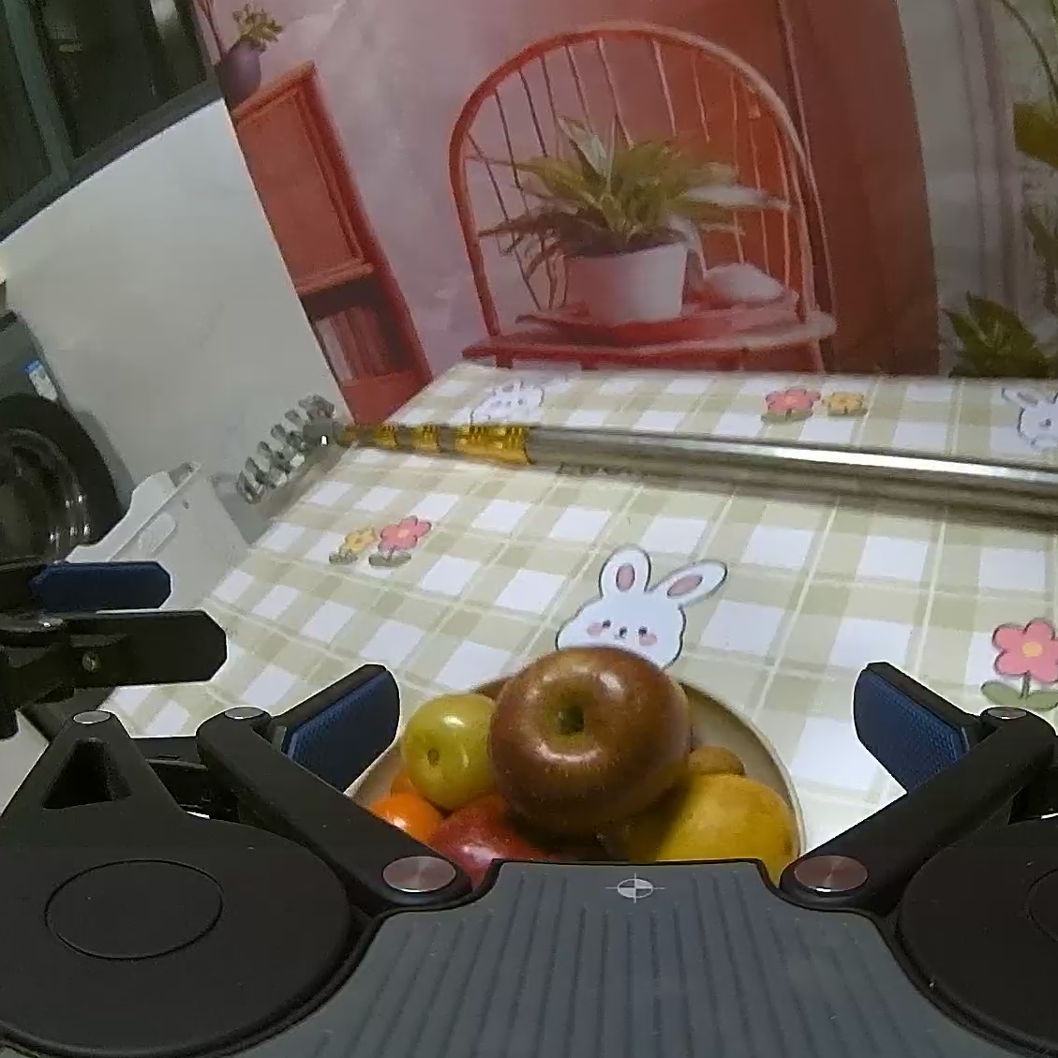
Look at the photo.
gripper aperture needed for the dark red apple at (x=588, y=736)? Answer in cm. It measures about 6.3 centimeters.
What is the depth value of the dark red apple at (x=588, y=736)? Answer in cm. 20.0 centimeters, roughly.
